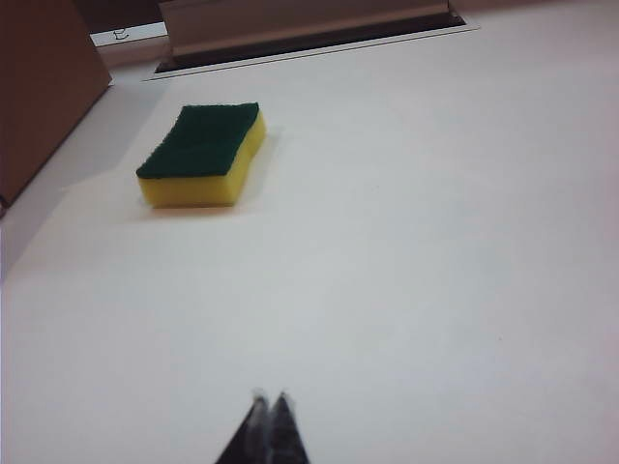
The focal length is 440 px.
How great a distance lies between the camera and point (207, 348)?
9.18 inches

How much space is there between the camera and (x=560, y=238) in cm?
25.4

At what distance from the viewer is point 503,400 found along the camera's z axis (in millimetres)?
191

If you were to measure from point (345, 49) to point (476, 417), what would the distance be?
1.427ft

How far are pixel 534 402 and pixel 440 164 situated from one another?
7.11 inches

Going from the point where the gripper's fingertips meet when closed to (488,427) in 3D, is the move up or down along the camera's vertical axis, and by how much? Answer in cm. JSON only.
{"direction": "down", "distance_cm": 4.5}

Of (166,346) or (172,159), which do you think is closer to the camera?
(166,346)

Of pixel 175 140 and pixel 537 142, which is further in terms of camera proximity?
pixel 175 140

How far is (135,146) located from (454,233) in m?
0.301

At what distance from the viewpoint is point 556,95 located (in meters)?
0.370

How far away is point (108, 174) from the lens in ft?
1.252

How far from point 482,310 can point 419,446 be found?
0.077m

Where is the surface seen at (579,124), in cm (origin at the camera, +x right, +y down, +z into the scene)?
(20.0, -8.0, 33.4)

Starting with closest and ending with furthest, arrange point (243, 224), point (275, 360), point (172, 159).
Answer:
point (275, 360) → point (243, 224) → point (172, 159)

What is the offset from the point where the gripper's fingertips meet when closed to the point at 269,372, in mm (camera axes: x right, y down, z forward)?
(-14, 33, 122)

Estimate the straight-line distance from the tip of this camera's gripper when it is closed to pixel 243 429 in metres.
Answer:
0.108

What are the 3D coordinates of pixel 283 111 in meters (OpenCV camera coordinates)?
(-0.030, -0.114, 0.422)

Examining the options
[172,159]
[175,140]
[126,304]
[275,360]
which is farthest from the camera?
[175,140]

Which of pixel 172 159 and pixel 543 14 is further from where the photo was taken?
pixel 543 14

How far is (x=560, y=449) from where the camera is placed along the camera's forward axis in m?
0.174

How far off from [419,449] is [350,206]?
16.2 cm

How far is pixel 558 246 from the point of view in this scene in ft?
0.821

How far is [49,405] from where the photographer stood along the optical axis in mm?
222

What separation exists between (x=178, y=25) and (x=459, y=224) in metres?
0.497

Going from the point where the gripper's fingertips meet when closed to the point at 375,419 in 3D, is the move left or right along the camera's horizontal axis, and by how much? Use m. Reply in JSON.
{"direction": "right", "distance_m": 0.035}

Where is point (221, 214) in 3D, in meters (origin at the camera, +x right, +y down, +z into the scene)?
(-0.067, -0.012, 0.317)

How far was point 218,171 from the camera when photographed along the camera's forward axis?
30.7 cm
